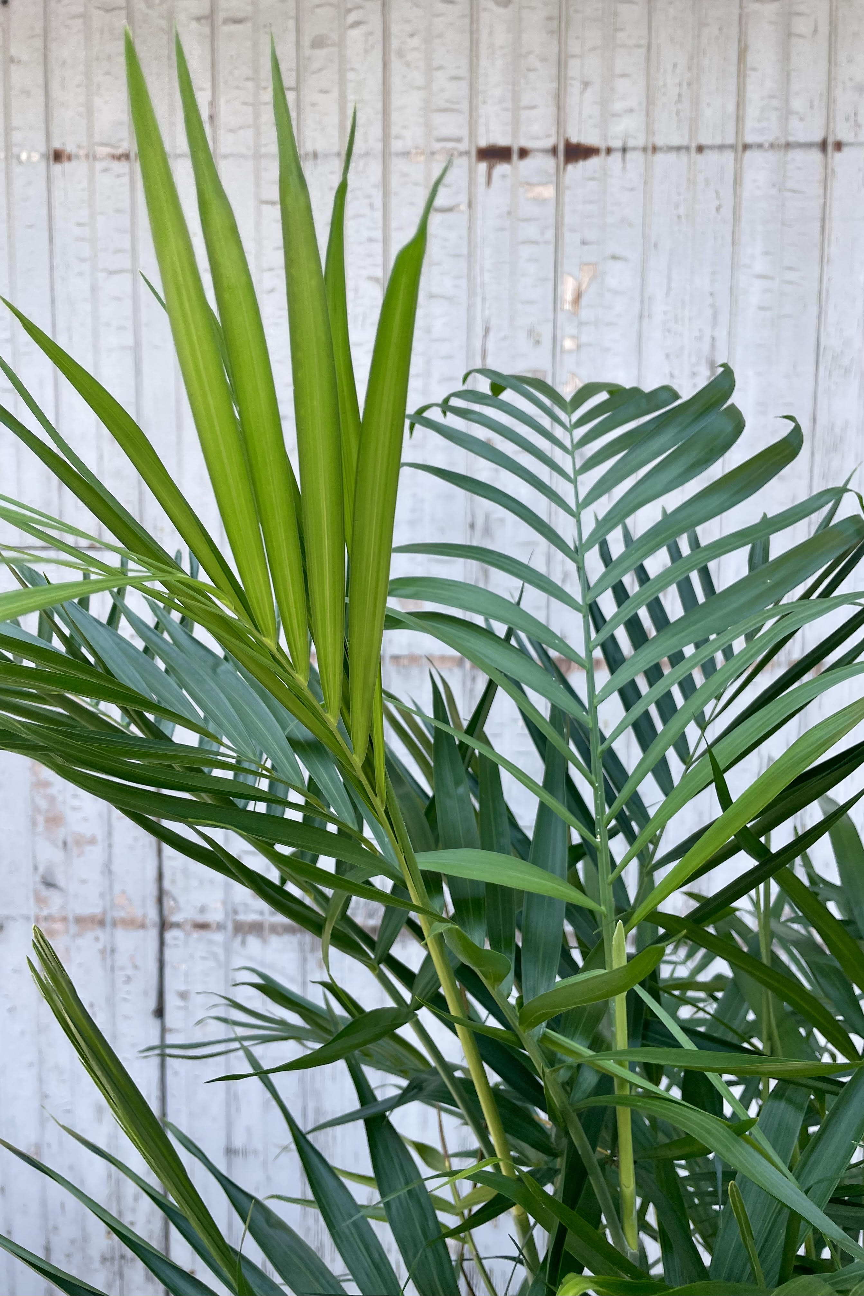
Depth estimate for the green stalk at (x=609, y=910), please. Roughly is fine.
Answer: Estimated at 64 cm.
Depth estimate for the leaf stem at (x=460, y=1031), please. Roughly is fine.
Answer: Estimated at 67 cm.
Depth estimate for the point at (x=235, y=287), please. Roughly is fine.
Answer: Estimated at 46 cm.
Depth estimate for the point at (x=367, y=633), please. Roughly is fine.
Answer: Estimated at 49 cm.
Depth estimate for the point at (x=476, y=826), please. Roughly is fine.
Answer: Estimated at 73 cm.
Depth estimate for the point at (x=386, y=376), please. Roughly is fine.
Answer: Estimated at 45 cm.
